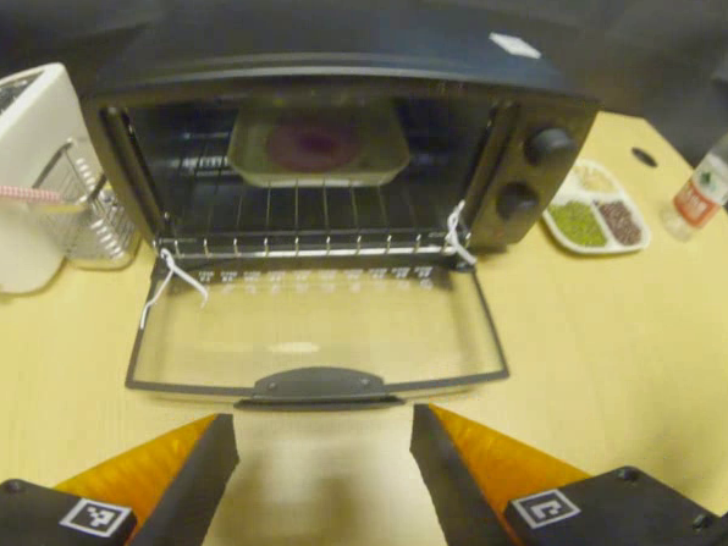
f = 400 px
Prompt: Next, the distance between pixel (571, 183) and the black electric oven seen at (336, 149). (in cm) Answer in a sentence.
Response: That's roughly 30.3 centimeters.

Prompt: depth of the light wooden table seen at (629, 345)
(in cm) Tell me briefly.
Response: Roughly 32.7 centimeters.

